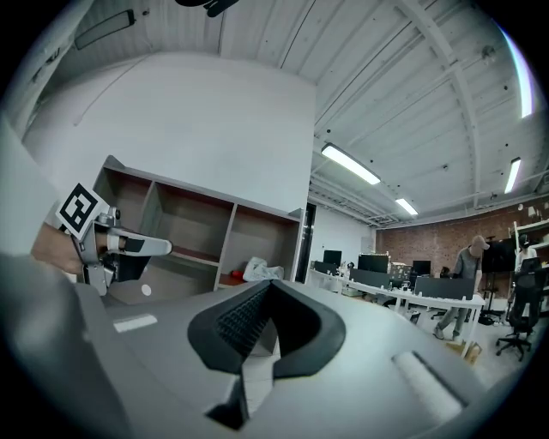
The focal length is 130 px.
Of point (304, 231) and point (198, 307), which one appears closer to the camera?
point (198, 307)

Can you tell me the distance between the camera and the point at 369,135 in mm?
1436

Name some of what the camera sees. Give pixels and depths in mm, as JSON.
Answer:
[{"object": "tissues", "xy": [261, 272], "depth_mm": 448}]

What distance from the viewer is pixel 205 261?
0.36 metres

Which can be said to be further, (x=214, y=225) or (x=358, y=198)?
(x=358, y=198)

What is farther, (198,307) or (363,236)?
(363,236)

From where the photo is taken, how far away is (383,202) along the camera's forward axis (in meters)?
2.97

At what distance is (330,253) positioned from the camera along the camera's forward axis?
2925mm

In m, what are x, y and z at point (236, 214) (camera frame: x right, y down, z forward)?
(-0.164, -0.012, 0.540)

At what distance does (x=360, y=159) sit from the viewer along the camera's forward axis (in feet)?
6.37

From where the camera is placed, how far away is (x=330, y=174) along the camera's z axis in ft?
8.23

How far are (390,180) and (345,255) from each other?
99.92 inches

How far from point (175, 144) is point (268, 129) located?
51.2 centimetres

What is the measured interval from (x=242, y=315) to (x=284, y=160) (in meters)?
0.72

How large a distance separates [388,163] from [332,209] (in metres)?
2.21

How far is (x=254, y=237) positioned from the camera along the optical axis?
0.55 m

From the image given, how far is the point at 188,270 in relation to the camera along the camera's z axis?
442mm

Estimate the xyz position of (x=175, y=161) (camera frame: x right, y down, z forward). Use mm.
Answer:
(-464, -262, 491)
